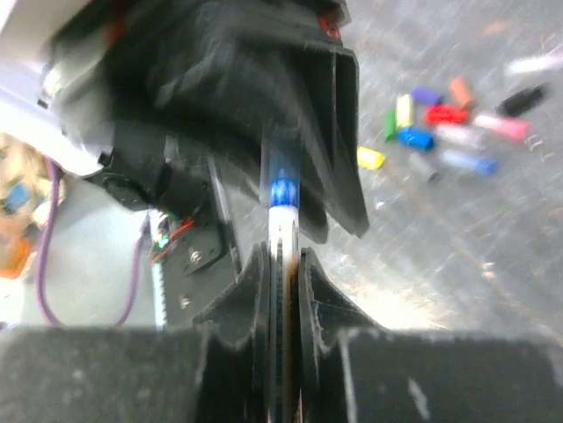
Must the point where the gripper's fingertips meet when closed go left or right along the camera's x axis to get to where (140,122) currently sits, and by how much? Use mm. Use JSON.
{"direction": "left", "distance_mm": 47}

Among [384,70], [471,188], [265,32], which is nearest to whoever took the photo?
[265,32]

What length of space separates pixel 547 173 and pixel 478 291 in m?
0.096

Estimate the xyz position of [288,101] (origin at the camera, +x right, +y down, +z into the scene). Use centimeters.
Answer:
(0.2, -3.7, 12.9)

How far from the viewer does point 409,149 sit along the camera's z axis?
1.083ft

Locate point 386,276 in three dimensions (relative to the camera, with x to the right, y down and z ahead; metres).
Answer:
(0.085, 0.052, 0.304)

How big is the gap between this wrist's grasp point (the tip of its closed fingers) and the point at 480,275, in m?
0.184

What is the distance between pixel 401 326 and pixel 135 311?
1.070ft

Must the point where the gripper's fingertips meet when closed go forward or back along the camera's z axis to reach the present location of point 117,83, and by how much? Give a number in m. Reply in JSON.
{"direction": "back", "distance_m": 0.032}

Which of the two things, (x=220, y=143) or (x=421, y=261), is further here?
(x=421, y=261)

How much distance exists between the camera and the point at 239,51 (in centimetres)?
10.9

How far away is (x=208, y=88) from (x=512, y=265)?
24.2cm

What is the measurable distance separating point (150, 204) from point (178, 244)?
5.9 centimetres

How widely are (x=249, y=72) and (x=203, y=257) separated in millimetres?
335

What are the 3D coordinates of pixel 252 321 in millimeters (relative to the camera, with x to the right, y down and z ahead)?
(-6, 23, 79)

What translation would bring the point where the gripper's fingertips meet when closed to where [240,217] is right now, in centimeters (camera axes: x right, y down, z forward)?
(-4.7, -1.1, 27.1)

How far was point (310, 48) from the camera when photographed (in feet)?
0.437

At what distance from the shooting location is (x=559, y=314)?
0.763 feet

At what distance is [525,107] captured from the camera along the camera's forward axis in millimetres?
285

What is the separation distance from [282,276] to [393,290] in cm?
21.0

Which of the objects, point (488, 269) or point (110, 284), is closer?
point (488, 269)

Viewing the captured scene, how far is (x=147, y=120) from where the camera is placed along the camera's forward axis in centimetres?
12.2

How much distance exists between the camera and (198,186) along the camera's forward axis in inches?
18.15

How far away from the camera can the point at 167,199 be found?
1.445 ft

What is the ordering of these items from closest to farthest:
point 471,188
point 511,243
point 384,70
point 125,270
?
point 511,243
point 471,188
point 384,70
point 125,270

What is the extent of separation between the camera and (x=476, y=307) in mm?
260
